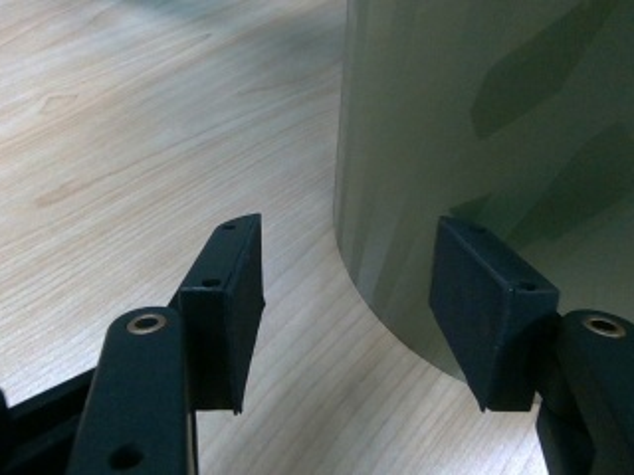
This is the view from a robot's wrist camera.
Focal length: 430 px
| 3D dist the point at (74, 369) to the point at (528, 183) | 16 cm |
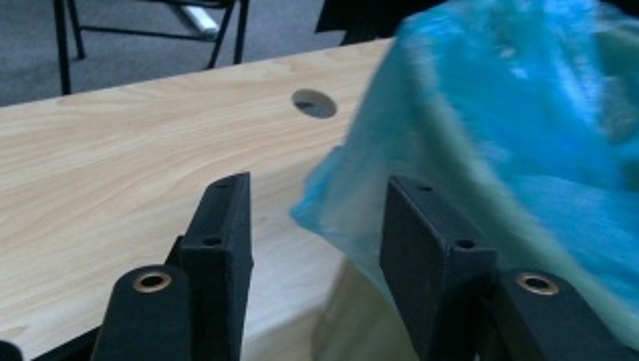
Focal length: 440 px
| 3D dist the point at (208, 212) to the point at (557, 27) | 20 cm |
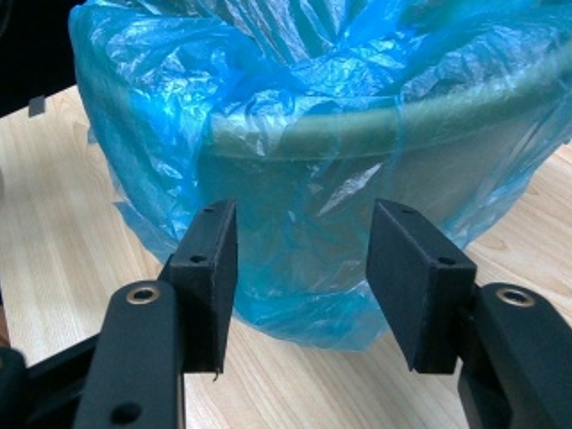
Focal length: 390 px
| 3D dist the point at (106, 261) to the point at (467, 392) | 32 cm |
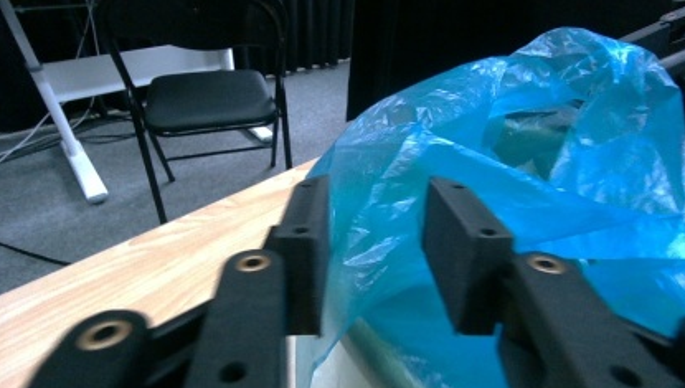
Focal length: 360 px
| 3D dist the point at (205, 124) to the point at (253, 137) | 72 cm |
